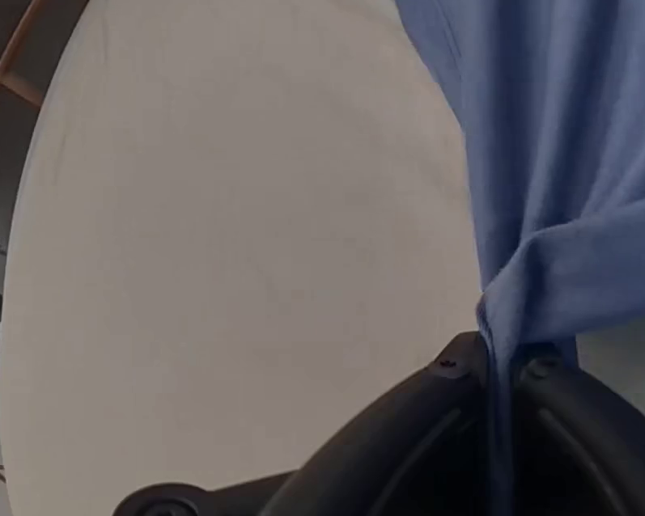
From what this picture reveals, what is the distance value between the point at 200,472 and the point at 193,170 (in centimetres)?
17.3

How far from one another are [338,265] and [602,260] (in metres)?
0.11

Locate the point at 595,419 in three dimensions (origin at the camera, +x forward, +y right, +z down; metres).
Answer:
(0.069, 0.044, 0.031)

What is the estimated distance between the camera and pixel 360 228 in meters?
0.19

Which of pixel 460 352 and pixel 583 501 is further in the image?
pixel 460 352

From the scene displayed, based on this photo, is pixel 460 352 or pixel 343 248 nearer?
pixel 460 352

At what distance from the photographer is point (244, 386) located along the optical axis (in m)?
0.22

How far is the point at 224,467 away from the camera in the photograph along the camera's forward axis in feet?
0.72

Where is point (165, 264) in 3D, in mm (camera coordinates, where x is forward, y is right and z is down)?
(286, -98, 8)

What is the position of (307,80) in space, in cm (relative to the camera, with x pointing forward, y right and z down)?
(23.5, -1.2, -9.2)

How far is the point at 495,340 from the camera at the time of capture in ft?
0.35

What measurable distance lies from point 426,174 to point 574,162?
6.3cm

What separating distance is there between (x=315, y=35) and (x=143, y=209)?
0.570ft

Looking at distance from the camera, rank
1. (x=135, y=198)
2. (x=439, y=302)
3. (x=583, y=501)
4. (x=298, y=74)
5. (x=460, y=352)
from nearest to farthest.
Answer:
(x=583, y=501), (x=460, y=352), (x=439, y=302), (x=298, y=74), (x=135, y=198)

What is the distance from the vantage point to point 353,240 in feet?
0.62

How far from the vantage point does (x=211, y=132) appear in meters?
0.29

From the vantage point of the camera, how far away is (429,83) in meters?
0.18

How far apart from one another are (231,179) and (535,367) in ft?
0.67

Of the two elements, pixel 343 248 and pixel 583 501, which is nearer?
pixel 583 501

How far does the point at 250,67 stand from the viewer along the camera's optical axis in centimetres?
27.9

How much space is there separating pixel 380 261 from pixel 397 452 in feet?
0.35

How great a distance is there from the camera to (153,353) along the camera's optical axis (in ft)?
0.91

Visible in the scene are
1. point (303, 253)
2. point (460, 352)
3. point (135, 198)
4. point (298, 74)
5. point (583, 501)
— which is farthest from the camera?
point (135, 198)
